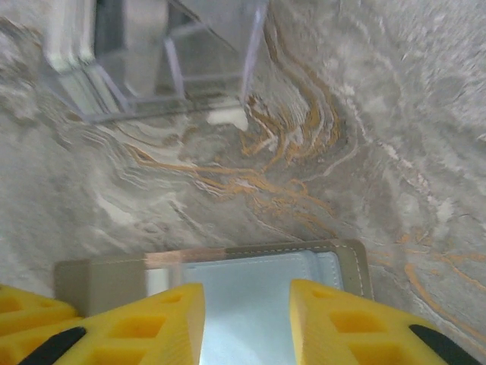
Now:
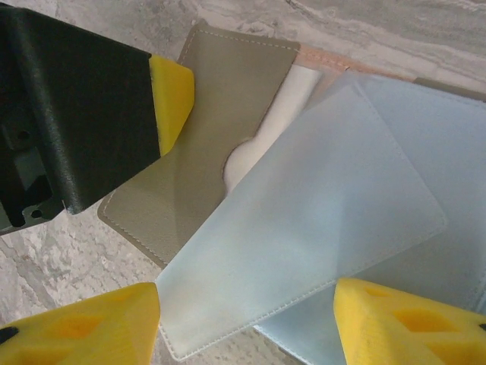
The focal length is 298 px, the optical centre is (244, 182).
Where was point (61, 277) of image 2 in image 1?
out of view
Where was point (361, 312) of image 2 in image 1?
on the gripper
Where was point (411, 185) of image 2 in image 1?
out of view
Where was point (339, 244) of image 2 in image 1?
out of view
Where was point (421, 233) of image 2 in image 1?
out of view
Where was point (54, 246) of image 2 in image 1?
out of view
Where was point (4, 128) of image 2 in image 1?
out of view
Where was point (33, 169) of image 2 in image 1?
out of view
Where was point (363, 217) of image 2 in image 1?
out of view
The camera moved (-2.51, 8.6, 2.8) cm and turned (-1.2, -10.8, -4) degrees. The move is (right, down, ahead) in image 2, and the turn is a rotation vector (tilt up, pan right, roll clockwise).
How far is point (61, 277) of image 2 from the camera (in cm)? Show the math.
Same point in image 1: out of view, so can't triangulate
Estimated depth ≈ 16.1 cm
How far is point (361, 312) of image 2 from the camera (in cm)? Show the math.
Same point in image 1: it moves with the camera, so can't triangulate
Estimated depth ≈ 7.4 cm
